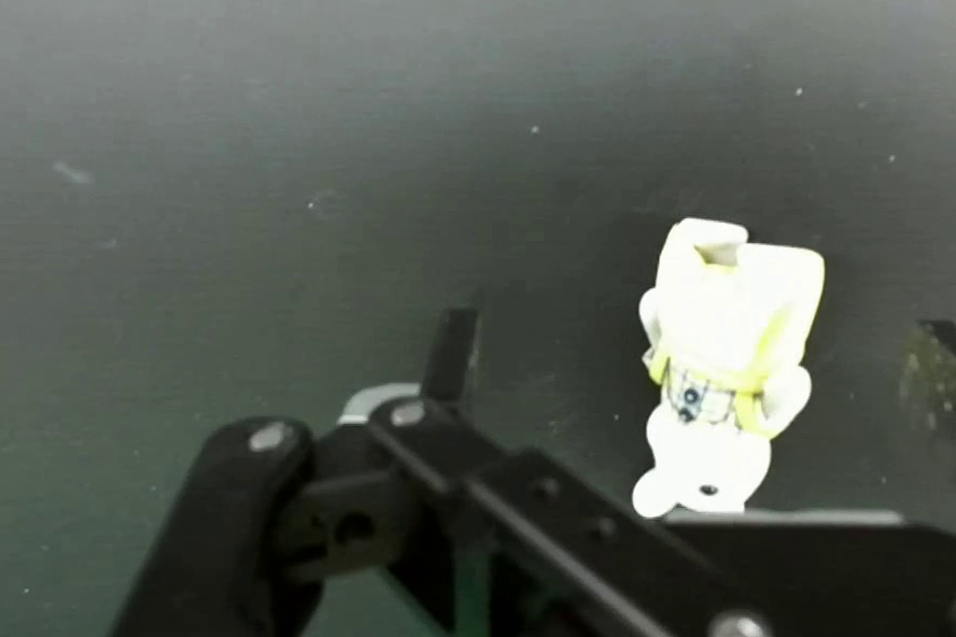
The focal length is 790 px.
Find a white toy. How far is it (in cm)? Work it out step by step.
Location: (732, 326)
Edges: (643, 364), (810, 384)
Size in the image = √((810 − 643)² + (384 − 364)²) = 168 px
True size ≈ 4.3 cm
Distance from the camera = focal length × true size / size in the image = 790 × 4.3 / 168 = 20.2 cm
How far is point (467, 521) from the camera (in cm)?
9.2
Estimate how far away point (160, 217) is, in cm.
22.4
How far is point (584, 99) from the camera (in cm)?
20.0
